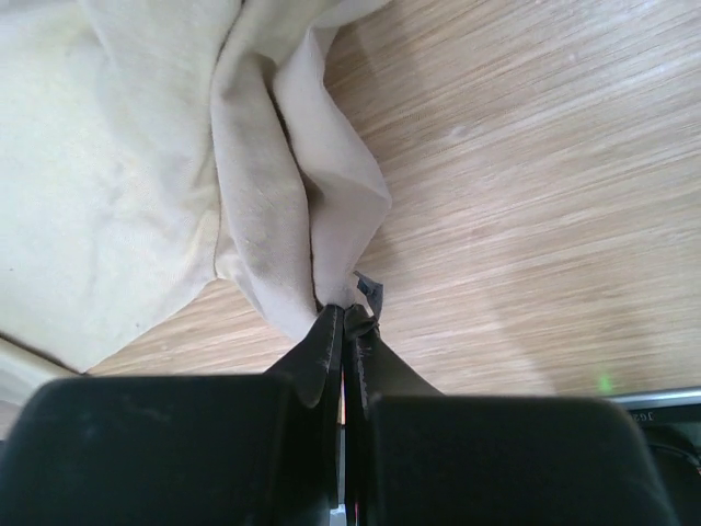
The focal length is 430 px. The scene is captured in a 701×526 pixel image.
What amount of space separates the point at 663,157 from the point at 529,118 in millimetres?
49

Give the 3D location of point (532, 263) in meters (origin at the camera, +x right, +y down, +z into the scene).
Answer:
(0.081, 0.000, 0.191)

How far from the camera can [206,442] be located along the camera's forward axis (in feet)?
0.10

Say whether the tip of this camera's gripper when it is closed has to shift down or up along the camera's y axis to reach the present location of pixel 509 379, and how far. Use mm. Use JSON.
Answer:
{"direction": "down", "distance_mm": 48}

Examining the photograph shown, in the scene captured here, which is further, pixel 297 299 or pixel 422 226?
pixel 422 226

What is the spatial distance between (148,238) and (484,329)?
0.608 ft

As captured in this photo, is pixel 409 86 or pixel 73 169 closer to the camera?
pixel 409 86

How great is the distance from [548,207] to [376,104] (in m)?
0.08

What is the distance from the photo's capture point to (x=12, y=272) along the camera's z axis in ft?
0.91

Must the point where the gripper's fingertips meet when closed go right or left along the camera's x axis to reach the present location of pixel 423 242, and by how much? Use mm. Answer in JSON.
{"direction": "right", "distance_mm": 35}

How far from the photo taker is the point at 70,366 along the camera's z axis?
13.43 inches

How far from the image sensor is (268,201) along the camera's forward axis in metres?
0.16

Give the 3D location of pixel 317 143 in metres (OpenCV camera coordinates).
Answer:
(-0.013, -0.043, 0.154)

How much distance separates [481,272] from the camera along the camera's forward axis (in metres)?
0.20

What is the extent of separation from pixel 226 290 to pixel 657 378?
0.771ft

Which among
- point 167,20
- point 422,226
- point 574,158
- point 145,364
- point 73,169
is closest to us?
point 167,20

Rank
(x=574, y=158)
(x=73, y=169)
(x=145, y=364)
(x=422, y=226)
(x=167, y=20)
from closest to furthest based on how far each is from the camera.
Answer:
(x=167, y=20)
(x=574, y=158)
(x=422, y=226)
(x=73, y=169)
(x=145, y=364)

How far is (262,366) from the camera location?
0.28 meters

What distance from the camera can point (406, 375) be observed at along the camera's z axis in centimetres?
8.7

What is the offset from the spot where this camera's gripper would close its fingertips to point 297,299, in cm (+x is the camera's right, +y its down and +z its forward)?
(-1.9, -0.3, 1.9)

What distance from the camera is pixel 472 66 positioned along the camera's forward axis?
0.15 metres

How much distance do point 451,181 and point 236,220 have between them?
87mm

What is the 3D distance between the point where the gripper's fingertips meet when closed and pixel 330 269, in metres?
0.02

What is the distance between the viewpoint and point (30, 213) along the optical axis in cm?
23.8

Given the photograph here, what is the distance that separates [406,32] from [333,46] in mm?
26

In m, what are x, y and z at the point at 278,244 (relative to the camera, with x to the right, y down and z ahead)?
(-0.028, -0.007, 0.164)
